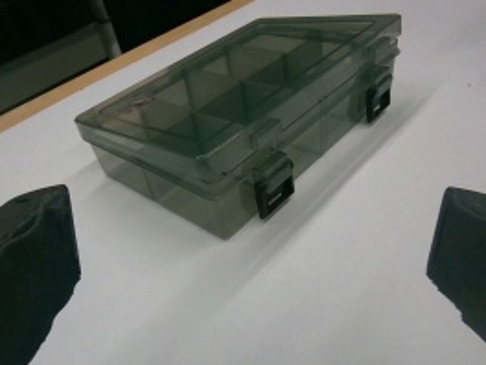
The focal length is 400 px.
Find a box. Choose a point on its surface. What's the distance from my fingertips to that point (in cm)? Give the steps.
Where the fingertips would meet: at (260, 228), depth ≈ 11.2 cm
Box: at (203, 150), depth ≈ 19.5 cm
Ahead = object depth − fingertip depth = 19.5 − 11.2 = 8.3 cm
Right of the fingertips ≈ -2.0 cm
Down from the fingertips ≈ -3.6 cm
Straight-line distance = √(ahead² + right² + down²) = √(8.3² + (-2.0)² + (-3.6)²) = 9.3 cm
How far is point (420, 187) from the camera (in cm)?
22.8
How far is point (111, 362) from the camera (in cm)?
17.9
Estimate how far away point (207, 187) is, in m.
0.196
